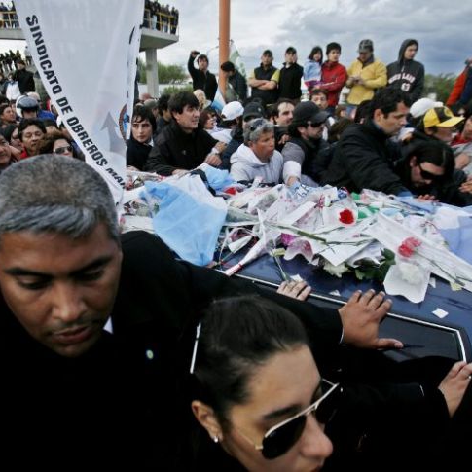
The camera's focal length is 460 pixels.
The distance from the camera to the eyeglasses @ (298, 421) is 544mm.
